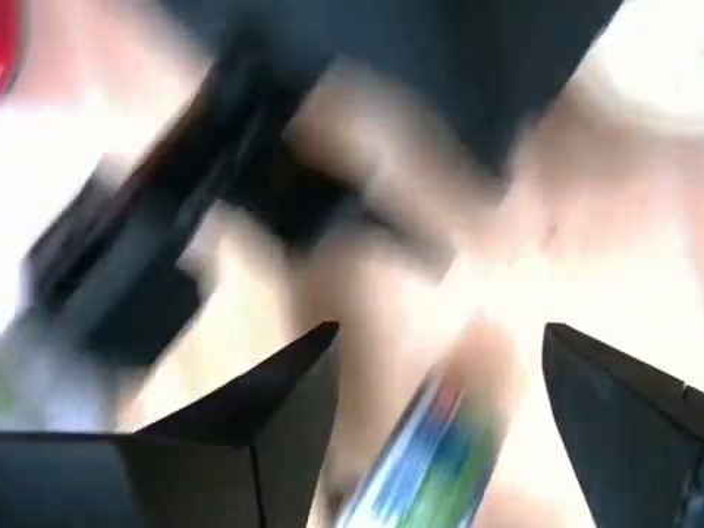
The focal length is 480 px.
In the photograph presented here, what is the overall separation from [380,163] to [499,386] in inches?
4.03

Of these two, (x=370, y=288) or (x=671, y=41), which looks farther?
(x=370, y=288)

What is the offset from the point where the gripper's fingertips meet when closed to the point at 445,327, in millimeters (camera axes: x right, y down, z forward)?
(19, 6, 85)

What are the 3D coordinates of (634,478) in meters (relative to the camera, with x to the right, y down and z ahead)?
(0.042, 0.032, 0.067)

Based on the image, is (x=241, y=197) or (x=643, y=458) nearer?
(x=643, y=458)

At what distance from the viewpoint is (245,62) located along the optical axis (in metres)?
0.097

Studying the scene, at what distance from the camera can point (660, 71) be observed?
14.5 centimetres

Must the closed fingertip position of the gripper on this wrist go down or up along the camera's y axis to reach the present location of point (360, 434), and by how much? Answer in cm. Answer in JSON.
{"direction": "down", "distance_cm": 6.0}

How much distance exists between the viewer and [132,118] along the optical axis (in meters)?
0.198

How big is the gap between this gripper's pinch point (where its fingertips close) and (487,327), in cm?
8.4

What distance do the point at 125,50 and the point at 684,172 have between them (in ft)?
0.685

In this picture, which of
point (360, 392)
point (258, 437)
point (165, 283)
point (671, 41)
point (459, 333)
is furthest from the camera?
point (360, 392)

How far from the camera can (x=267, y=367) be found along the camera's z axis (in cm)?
8.1

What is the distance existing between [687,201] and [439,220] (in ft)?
0.281

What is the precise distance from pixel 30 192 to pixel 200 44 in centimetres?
18.4

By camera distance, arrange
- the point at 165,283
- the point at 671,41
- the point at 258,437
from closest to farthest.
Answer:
the point at 258,437 < the point at 165,283 < the point at 671,41

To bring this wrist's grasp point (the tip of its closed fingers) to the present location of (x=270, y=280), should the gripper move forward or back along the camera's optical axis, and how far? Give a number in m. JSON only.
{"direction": "forward", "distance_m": 0.079}

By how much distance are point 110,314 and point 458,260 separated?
0.133m

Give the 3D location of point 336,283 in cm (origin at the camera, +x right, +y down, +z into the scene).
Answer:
(-0.6, 0.9, 21.3)

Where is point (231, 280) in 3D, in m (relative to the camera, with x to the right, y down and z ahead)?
(-0.048, 0.007, 0.195)

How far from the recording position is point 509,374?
184mm

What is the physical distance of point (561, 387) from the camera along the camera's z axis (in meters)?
0.090

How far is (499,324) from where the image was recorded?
0.182 metres

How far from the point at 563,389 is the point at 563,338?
0.034ft

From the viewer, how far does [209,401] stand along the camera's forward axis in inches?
2.72

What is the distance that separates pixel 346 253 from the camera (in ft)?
0.682

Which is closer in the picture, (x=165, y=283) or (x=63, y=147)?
(x=165, y=283)
